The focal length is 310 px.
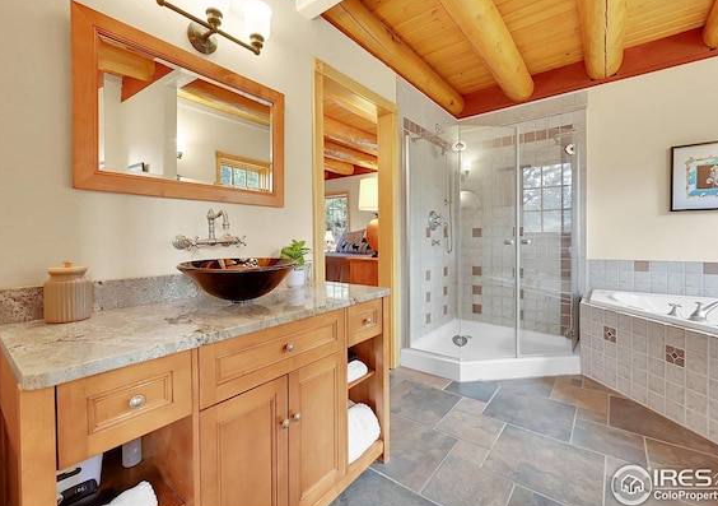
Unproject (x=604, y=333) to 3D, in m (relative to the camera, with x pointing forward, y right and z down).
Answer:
(2.34, 1.85, 0.61)

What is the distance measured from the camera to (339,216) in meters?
6.10

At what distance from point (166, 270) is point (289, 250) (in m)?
0.56

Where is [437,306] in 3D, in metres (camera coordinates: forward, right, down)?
(3.14, 0.79, 0.54)

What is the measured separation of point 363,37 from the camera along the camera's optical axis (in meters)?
2.18

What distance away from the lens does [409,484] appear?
1391 millimetres

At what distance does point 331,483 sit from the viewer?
1.24m

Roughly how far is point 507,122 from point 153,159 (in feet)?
10.4

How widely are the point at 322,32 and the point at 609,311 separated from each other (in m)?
2.78

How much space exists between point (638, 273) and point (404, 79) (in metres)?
2.59

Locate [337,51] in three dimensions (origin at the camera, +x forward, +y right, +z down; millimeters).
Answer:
(2070, -137, -1318)

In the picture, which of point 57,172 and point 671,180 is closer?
point 57,172

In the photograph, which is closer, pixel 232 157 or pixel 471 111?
pixel 232 157

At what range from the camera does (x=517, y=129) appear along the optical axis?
9.69 feet

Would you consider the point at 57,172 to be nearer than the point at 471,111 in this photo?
Yes

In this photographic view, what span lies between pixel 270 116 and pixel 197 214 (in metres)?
0.66

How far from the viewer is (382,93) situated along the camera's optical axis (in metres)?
2.46

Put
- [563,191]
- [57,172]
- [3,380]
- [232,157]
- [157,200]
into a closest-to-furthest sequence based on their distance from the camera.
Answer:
[3,380] < [57,172] < [157,200] < [232,157] < [563,191]

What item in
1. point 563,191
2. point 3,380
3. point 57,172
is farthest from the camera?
point 563,191

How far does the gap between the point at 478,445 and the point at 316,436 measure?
3.25 ft

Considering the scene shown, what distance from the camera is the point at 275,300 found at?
1268 millimetres

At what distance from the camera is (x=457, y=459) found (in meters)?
1.55

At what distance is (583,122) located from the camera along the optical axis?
286 centimetres
